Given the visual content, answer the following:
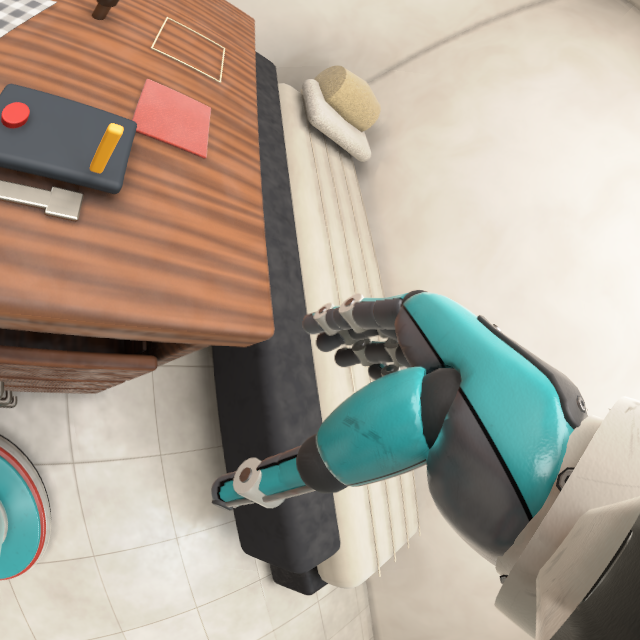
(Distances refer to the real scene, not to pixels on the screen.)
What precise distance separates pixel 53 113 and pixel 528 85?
74.05 inches

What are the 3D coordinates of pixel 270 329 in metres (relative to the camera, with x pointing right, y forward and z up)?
(-0.053, 0.345, -0.010)

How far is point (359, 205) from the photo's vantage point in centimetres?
153.8

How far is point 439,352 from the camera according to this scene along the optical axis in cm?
6.3

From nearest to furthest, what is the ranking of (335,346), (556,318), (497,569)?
(497,569)
(335,346)
(556,318)

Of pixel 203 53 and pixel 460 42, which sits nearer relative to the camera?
pixel 203 53

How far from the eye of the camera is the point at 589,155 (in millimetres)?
931

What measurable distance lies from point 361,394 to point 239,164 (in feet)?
1.284

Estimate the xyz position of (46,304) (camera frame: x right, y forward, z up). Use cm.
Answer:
(-19.7, 17.4, 1.1)

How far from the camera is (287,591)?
1054 mm

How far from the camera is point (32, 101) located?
150 millimetres

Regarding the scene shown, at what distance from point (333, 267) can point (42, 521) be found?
1.222 m

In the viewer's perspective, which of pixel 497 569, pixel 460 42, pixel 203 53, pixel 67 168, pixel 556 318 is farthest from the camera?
pixel 460 42

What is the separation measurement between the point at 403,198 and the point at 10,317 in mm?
1660

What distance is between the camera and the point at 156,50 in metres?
0.291

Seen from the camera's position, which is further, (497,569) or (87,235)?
(87,235)

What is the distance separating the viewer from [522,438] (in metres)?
0.039

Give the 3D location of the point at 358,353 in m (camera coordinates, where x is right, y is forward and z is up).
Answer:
(0.016, 0.137, -0.014)

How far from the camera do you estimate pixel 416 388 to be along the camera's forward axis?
56mm

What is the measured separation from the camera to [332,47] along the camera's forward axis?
1.461 metres

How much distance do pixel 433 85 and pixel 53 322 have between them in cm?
204.7

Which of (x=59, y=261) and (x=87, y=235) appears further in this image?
(x=87, y=235)

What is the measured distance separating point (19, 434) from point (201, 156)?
89.0 centimetres
